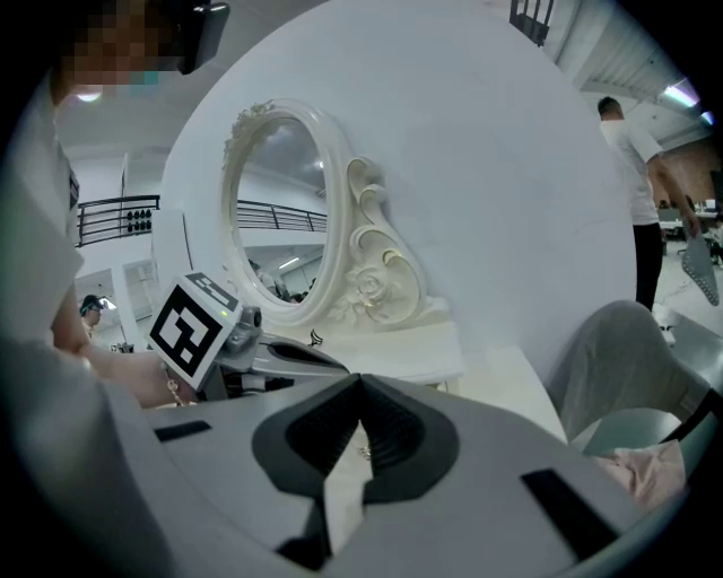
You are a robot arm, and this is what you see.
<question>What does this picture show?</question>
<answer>It shows a fisheye view from a gripper facing an ornate cream vanity with an oval mirror, with people around it in a bright indoor space.</answer>
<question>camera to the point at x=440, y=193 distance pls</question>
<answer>262 millimetres</answer>
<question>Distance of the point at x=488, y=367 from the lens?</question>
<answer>246 millimetres</answer>
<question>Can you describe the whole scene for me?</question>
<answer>A gripper with dark jaws points toward a cream-colored vanity that has an oval mirror and carved floral scrollwork, set against a white backdrop. On the left, a person in a white top is close to the camera, near a device with a black-and-white marker cube. On the right are a grey rounded seat back, some pink fabric, and a person in a white shirt and dark pants standing in a large indoor space.</answer>
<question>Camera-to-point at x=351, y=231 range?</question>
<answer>302 millimetres</answer>
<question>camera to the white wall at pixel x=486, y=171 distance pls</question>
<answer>219 millimetres</answer>
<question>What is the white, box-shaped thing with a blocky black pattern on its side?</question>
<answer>It is a cube printed with a black-and-white square marker, like those used for visual tracking.</answer>
